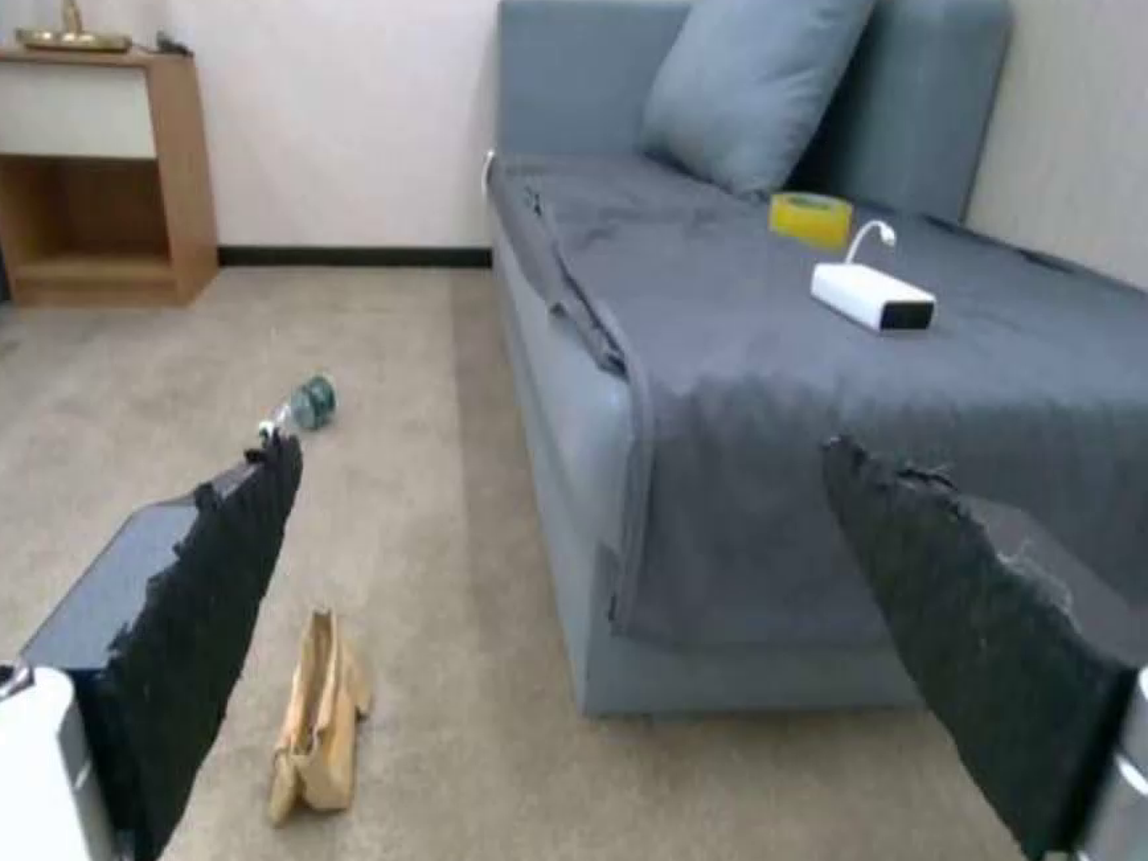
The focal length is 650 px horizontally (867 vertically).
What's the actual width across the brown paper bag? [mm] 74 millimeters
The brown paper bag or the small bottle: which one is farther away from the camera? The more distant is the small bottle.
